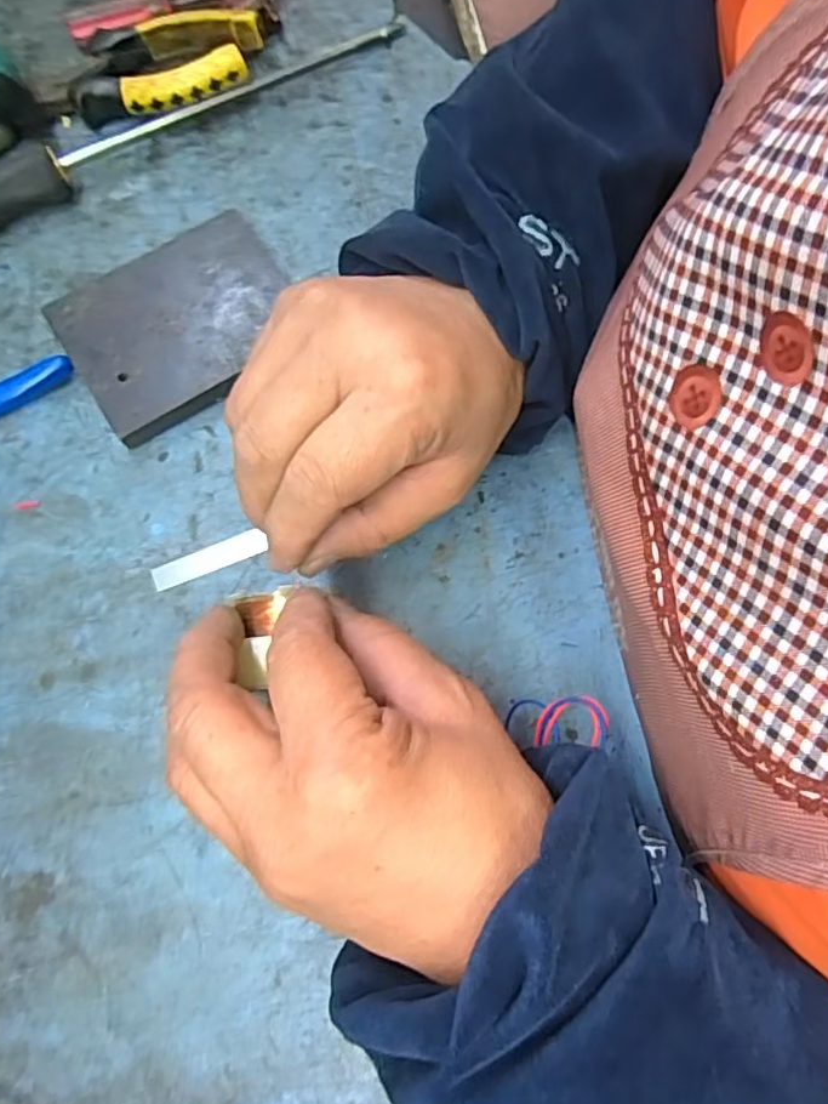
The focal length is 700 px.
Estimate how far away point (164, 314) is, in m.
0.331
